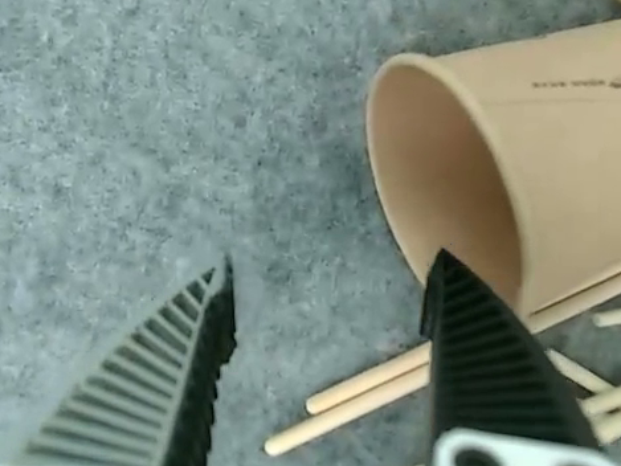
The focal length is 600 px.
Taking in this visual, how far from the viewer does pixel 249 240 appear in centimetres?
18.3

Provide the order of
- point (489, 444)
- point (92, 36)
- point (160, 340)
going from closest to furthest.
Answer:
point (489, 444) < point (160, 340) < point (92, 36)

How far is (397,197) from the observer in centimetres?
17.5

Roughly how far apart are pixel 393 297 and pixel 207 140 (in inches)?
3.00

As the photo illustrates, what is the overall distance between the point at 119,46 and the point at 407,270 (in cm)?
10.9

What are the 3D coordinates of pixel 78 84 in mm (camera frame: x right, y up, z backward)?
(-66, 43, -168)

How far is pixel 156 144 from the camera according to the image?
0.572ft

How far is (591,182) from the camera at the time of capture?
0.394 feet

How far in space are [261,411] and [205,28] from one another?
4.70 inches

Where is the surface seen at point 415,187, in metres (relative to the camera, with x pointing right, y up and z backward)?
(0.030, 0.013, -0.174)

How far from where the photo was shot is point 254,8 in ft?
0.557

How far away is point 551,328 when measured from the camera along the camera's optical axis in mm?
201

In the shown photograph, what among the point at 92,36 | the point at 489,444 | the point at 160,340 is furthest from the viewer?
the point at 92,36

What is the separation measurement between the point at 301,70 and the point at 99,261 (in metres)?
0.083

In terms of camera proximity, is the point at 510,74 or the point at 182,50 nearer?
the point at 510,74

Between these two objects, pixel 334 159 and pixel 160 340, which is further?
pixel 334 159

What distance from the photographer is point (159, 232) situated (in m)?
0.179

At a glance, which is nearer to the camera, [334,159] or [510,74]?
[510,74]

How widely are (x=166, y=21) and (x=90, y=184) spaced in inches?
2.05

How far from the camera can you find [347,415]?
19.4 centimetres

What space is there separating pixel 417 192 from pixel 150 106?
82mm

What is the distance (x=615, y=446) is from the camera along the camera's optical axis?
21.1 centimetres

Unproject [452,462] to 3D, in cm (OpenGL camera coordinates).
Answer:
(1.8, -2.9, -7.8)
